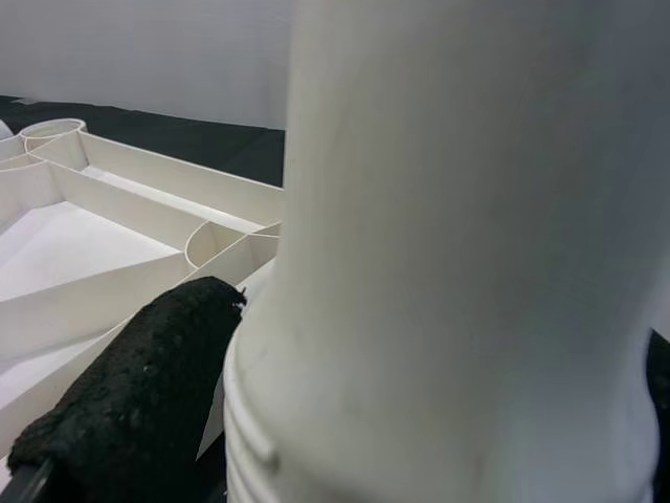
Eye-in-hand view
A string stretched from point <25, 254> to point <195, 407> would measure 0.225 m.
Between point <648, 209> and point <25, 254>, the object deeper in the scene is point <25, 254>.
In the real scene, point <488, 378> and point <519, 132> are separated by 0.034 m, point to point.
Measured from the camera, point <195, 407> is 0.068 m away.
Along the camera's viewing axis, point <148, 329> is 0.065 m out.
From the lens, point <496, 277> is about 0.064 m away.
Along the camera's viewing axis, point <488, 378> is 0.060 m out.
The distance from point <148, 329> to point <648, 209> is 0.078 m.
